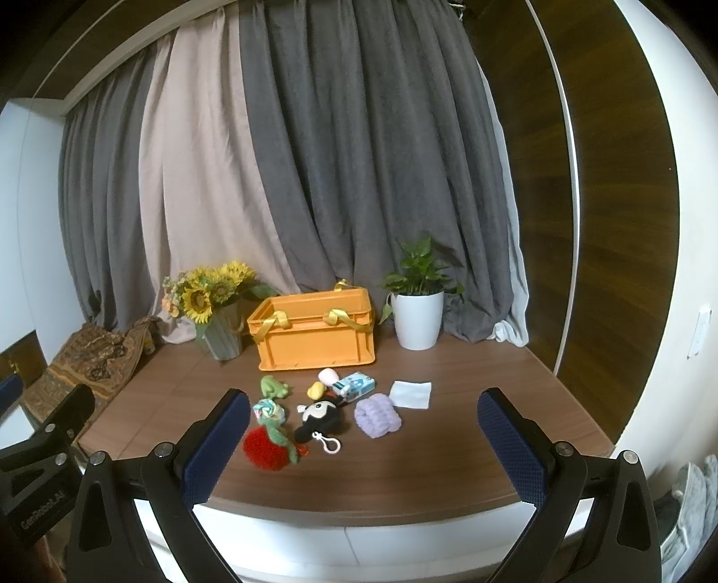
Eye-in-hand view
farther from lens, the spot at pixel (346, 91) or the desk located at (471, 449)	spot at pixel (346, 91)
range the desk located at (471, 449) to the spot at pixel (409, 248) (mm)	481
the spot at pixel (580, 289) camera distance (mm)	407
real distance the spot at pixel (346, 91) to the spot at pixel (580, 289) (mm)	731
depth order the spot at pixel (501, 516) vs the spot at pixel (409, 248) - farther	spot at pixel (409, 248)
d_depth(the spot at pixel (352, 307), the spot at pixel (479, 304)) (mm)	113
depth at the spot at pixel (366, 262) (mm)	751
dist the spot at pixel (352, 307) to the spot at pixel (501, 516) (mm)	625
